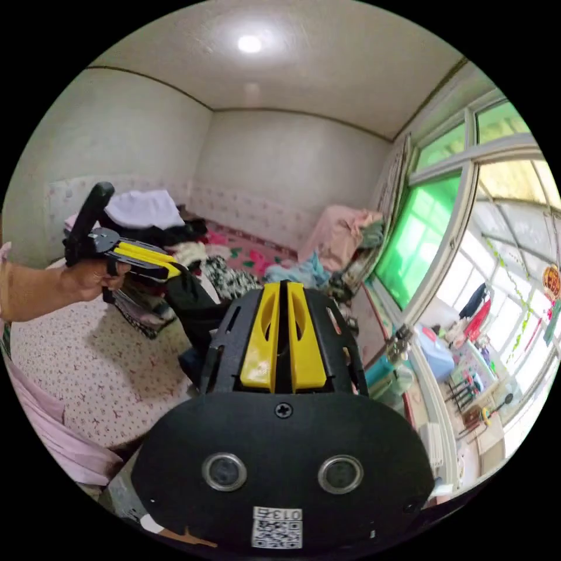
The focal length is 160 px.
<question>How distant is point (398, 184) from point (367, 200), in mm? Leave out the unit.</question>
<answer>954</answer>
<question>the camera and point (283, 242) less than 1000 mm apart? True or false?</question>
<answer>False</answer>
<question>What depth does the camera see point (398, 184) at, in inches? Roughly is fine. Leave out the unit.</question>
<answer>50</answer>
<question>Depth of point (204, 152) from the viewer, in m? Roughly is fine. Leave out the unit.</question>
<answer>2.53</answer>
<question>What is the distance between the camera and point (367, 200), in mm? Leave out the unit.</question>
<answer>2186</answer>
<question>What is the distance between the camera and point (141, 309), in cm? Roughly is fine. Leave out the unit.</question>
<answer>58</answer>
